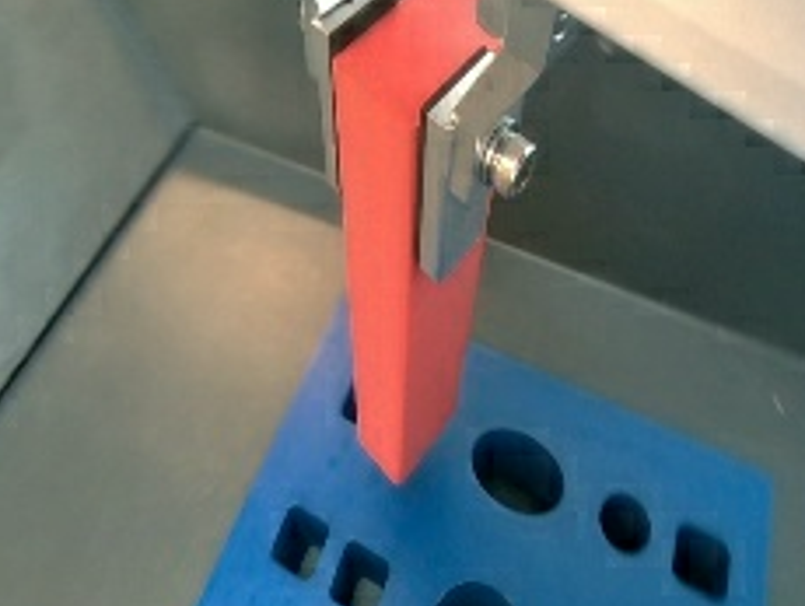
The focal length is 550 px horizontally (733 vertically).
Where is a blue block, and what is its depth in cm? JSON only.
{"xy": [631, 576], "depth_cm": 24.3}
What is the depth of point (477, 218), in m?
0.145
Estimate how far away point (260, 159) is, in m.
0.458
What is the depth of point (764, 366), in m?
0.335
